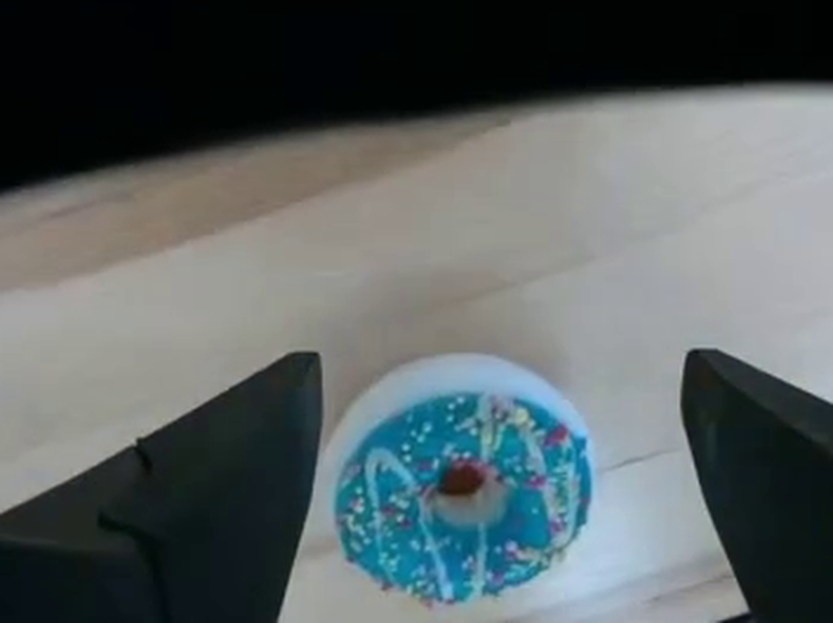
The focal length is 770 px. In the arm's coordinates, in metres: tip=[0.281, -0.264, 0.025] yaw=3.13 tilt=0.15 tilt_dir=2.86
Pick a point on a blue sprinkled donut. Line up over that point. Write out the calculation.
Blue sprinkled donut: pixel (464, 497)
Spot straight below the gripper: (479, 315)
Error right in the picture ≈ -0.005 m
Error up in the picture ≈ -0.026 m
Picture right, in the arm's axes = (cos(yaw), sin(yaw)) = (cos(3.13), sin(3.13)) = (-1.000, 0.012)
Picture up, in the arm's axes = (-sin(yaw), cos(yaw)) = (-0.012, -1.000)
Move = error right * picture right + error up * picture up = -0.005 * (-1.000, 0.012) + (-0.026) * (-0.012, -1.000) = (0.005, 0.026) m
New position = tip + move = (0.281, -0.264) + (0.005, 0.026) = (0.286, -0.238) m
Length of the move = sqrt(0.005^2 + 0.026^2) = 0.026 m
Lined up already (within 0.02 m)? 0.026 >= 0.02, so no
